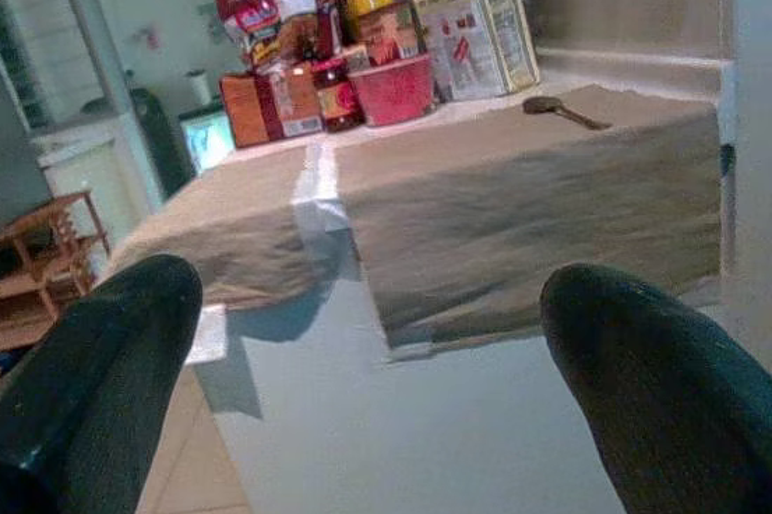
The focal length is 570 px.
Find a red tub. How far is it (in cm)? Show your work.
Location: (395, 91)
Edges: (360, 102), (431, 82)
Span in pixels = sqrt((431 - 360)**2 + (102 - 82)**2) = 74 px
Actual span ~ 10.5 cm
Depth = focal length * actual span / span in pixels = 570 * 10.5 / 74 = 80.9 cm
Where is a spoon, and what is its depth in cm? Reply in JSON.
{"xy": [559, 111], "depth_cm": 60.5}
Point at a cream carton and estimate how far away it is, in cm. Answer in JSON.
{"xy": [479, 7], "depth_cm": 76.2}
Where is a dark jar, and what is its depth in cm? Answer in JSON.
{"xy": [328, 91], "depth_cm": 86.0}
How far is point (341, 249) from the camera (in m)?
0.540
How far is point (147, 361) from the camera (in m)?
0.080
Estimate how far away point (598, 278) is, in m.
0.090
